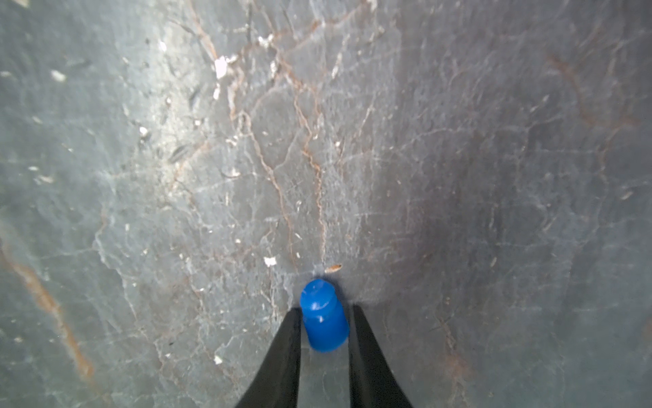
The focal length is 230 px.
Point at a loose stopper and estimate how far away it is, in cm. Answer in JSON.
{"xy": [324, 323], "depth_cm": 8.7}
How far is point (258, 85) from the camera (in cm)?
7.2
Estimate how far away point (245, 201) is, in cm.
8.2
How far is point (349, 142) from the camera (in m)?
0.078
